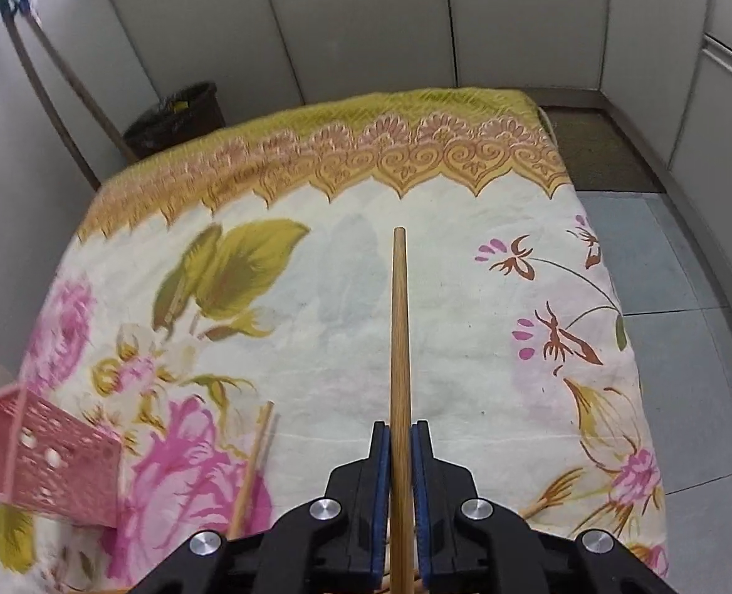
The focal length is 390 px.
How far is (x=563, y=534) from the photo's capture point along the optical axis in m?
0.144

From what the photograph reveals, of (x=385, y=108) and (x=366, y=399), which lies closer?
(x=366, y=399)

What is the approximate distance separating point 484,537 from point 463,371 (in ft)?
0.491

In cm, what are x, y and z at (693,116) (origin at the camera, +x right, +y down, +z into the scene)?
(57.0, -35.5, 45.0)

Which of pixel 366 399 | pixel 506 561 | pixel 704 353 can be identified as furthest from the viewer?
pixel 704 353

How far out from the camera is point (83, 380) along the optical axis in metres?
0.278

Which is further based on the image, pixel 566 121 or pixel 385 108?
pixel 566 121

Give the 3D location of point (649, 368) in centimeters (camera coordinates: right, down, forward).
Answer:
(42.7, 9.7, 46.2)

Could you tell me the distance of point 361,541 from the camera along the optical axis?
0.236ft

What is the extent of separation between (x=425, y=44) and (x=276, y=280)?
31.98 inches

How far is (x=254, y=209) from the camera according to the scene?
341 mm

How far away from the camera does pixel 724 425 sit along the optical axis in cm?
37.0

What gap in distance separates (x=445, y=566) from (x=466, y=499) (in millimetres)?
20

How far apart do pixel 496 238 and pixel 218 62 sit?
928mm

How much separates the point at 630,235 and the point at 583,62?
522 mm

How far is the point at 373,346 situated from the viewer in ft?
0.768

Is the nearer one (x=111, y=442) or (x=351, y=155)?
(x=111, y=442)

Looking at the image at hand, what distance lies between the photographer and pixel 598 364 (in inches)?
7.59

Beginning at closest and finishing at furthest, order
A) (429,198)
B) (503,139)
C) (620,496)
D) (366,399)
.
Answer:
(620,496) < (366,399) < (429,198) < (503,139)

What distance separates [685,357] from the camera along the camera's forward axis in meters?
0.452

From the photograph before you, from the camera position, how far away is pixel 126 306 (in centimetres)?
31.3

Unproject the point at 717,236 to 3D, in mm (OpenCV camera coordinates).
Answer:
(601, -130, 457)

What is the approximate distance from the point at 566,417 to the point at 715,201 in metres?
0.609
